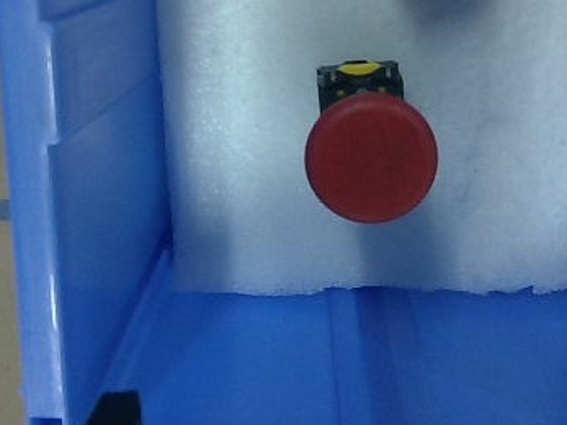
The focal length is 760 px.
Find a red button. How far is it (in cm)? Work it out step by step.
Pixel: (371, 157)
Opposite edges: (306, 158), (437, 158)
Apparent size = 437 - 306 = 131 px
True size ≈ 3.7 cm
Depth = focal length · true size / apparent size = 760 · 3.7 / 131 = 21.5 cm
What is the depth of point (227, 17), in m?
0.282
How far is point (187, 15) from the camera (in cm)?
28.3
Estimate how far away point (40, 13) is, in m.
0.183
